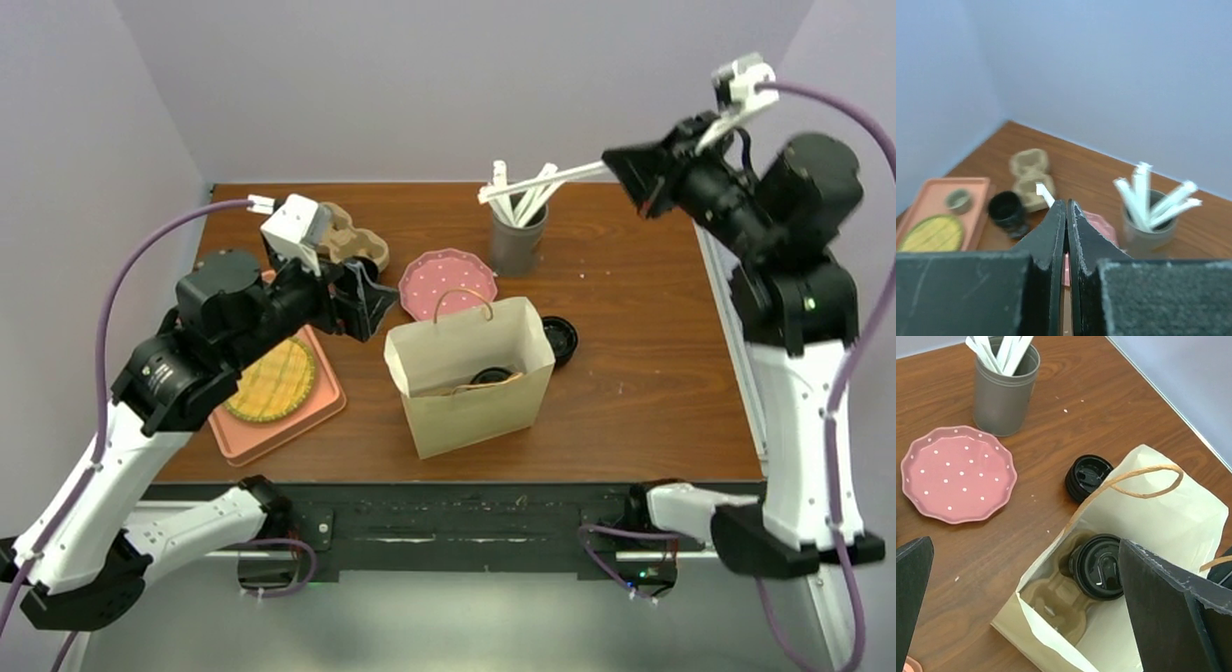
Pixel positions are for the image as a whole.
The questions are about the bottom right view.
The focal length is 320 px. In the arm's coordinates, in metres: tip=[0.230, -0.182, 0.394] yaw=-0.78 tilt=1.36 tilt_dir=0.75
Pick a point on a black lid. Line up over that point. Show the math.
Black lid: at (1099, 566)
Where the gripper would land: (981, 633)
Error right in the picture ≈ 0.143 m
Error up in the picture ≈ 0.073 m
Picture right, in the arm's axes = (cos(yaw), sin(yaw)) = (cos(-0.78), sin(-0.78)) = (0.711, -0.703)
Picture up, in the arm's axes = (-sin(yaw), cos(yaw)) = (0.703, 0.711)
Move = error right × picture right + error up × picture up = 0.143 × (0.711, -0.703) + 0.073 × (0.703, 0.711) = (0.153, -0.049) m
Target = tip + move = (0.230, -0.182) + (0.153, -0.049) = (0.383, -0.231) m
Distance to move = √(0.153² + (-0.049)²) = 0.161 m
Lined up to begin with (within 0.02 m)? 0.161 ≥ 0.02, so no
